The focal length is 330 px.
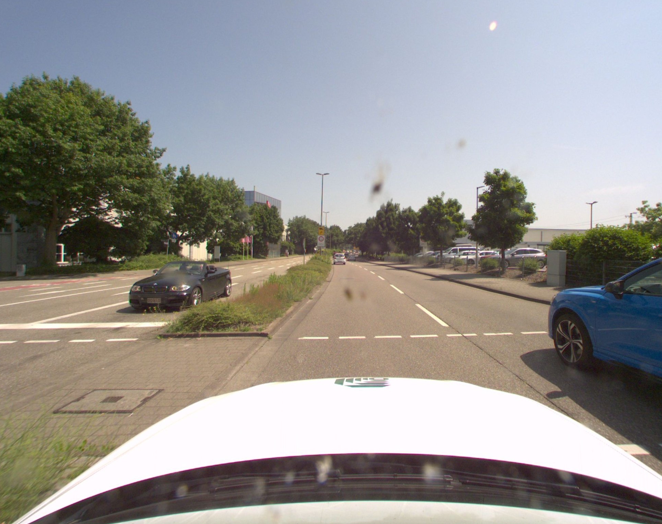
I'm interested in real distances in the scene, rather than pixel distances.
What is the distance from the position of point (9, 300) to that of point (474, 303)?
15.7 m

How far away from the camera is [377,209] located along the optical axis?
6613 centimetres

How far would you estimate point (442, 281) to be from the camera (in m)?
17.2

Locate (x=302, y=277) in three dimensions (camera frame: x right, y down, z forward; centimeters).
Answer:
(-115, 65, 1452)

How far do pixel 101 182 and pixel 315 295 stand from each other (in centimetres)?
2179

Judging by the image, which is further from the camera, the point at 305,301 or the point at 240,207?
the point at 240,207

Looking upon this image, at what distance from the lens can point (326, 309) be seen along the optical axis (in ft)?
30.4

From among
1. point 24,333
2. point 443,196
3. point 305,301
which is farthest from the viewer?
point 443,196

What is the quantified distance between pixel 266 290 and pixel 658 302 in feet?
32.5

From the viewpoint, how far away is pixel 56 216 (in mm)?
29223

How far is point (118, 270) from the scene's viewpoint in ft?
99.7

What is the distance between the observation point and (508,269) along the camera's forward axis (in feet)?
66.8

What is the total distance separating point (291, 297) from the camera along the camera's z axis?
32.2 feet

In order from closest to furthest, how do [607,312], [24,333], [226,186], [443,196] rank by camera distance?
[607,312] < [24,333] < [443,196] < [226,186]

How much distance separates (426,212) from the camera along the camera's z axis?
32376 millimetres

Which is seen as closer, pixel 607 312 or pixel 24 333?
pixel 607 312

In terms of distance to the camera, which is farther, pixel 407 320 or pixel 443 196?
pixel 443 196

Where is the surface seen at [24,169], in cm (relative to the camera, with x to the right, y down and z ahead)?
(-2044, -612, 2384)

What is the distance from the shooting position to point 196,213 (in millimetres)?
42380

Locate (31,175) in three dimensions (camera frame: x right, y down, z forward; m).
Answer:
(-20.16, -5.86, 24.14)

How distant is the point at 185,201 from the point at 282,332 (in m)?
41.7

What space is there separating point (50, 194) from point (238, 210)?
27.6 metres

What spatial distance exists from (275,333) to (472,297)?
24.6 ft
